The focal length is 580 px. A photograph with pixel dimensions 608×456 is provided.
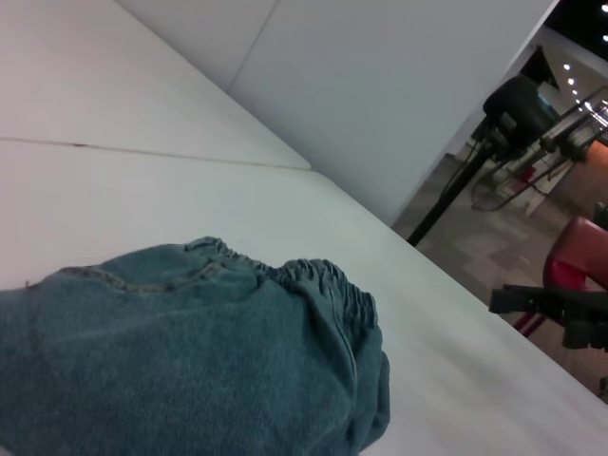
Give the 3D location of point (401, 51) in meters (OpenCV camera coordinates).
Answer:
(0.168, -0.291, 0.942)

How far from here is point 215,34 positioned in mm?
1068

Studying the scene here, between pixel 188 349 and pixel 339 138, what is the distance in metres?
0.784

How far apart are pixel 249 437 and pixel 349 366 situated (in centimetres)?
8.2

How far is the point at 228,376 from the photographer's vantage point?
0.258 metres

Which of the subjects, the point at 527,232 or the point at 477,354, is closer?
the point at 477,354

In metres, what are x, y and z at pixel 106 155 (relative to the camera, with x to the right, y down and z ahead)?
(-0.174, -0.069, 0.533)

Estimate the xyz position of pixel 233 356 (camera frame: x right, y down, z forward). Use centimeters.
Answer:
(-3.0, 5.8, 26.9)

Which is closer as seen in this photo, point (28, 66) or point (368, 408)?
point (368, 408)

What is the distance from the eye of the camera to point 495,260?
4034 mm

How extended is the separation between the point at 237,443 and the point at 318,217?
1.694ft

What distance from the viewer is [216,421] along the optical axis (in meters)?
0.242

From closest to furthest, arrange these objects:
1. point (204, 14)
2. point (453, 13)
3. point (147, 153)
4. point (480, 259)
point (147, 153)
point (453, 13)
point (204, 14)
point (480, 259)

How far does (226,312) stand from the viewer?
0.966ft

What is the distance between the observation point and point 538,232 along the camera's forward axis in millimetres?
5101

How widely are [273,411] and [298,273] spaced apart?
0.138m

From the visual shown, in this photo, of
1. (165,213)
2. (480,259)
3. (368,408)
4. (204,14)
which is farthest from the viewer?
(480,259)

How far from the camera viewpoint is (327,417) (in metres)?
0.269

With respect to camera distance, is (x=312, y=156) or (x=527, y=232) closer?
(x=312, y=156)

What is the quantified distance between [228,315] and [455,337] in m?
0.424

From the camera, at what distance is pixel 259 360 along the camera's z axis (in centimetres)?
27.3

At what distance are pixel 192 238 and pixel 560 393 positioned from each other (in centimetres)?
48.6

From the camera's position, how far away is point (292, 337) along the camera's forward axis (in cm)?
30.6
